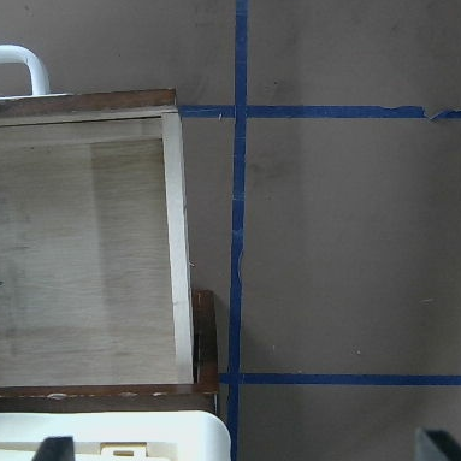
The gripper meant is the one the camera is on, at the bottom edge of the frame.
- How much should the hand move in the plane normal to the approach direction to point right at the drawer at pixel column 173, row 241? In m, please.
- 0.028 m to the left, 0.041 m up
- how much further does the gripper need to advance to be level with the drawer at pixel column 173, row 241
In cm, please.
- ~16.7 cm
